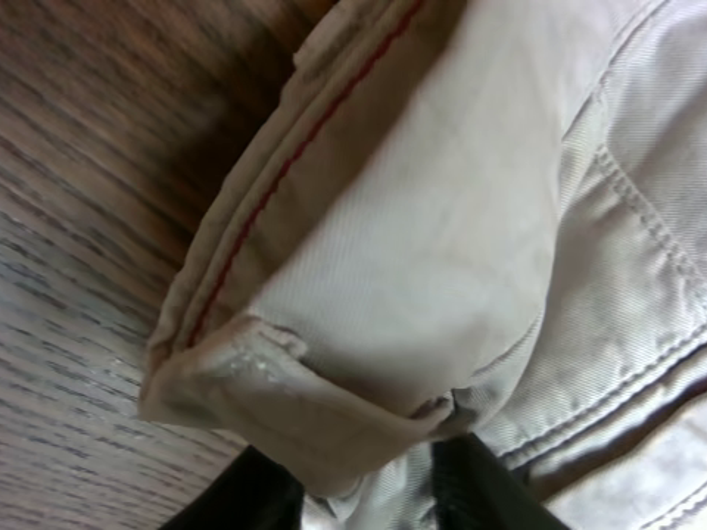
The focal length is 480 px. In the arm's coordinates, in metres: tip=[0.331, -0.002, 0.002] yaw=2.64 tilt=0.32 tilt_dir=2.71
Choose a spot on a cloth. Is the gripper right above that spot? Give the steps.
Cloth: pixel (616, 318)
Going straight down, the gripper lands at: (356, 405)
Error right in the picture ≈ 0.063 m
Error up in the picture ≈ 0.012 m
Picture right, in the arm's axes = (cos(yaw), sin(yaw)) = (cos(2.64), sin(2.64)) = (-0.877, 0.481)
Picture up, in the arm's axes = (-sin(yaw), cos(yaw)) = (-0.481, -0.877)
Move = error right × picture right + error up × picture up = 0.063 × (-0.877, 0.481) + 0.012 × (-0.481, -0.877) = (-0.061, 0.020) m
New position = tip + move = (0.331, -0.002) + (-0.061, 0.020) = (0.270, 0.018) m
Length of the move = √((-0.061)² + 0.020²) = 0.064 m
Lined up (within 0.02 m)? 0.064 ≥ 0.02, so no
